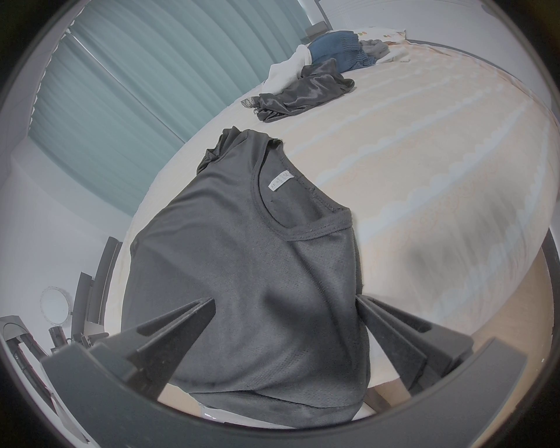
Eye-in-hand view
Along the camera's viewing axis, the surface at column 201, row 238 is 21.4 cm out.
Measured from the camera, the surface at column 279, row 108 is 27.4 cm away.
The image puts the surface at column 358, row 227 at a depth of 11.4 cm.
By my estimate, the surface at column 395, row 128 is 13.7 cm from the camera.
The z-distance from the camera to the surface at column 355, row 136 is 16.2 cm.
The camera sees the surface at column 253, row 336 at a depth of 10.8 cm.
Between the surface at column 395, row 128 and the surface at column 201, row 238, the distance is 30.5 cm.
